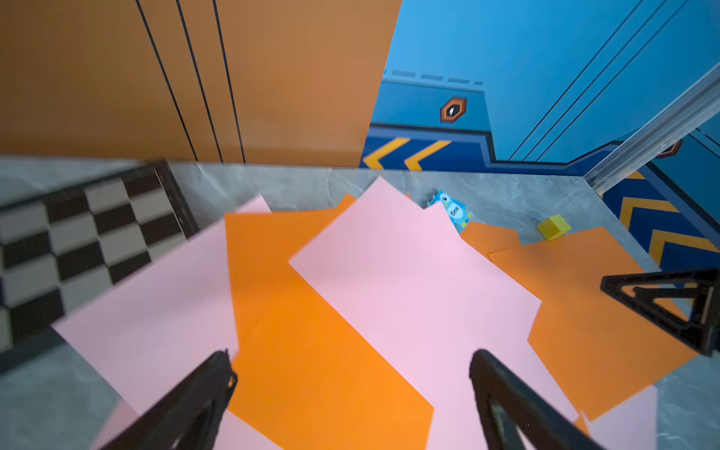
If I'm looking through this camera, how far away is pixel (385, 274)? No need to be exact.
Pixel (385, 274) has a depth from the camera of 35 cm.
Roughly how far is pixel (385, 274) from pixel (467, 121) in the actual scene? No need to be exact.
Pixel (385, 274) and pixel (467, 121) are 29 cm apart.
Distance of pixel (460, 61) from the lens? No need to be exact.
The distance between the lens and pixel (460, 61) is 35 cm.
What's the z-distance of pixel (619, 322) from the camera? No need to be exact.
The depth at pixel (619, 322) is 38 cm.
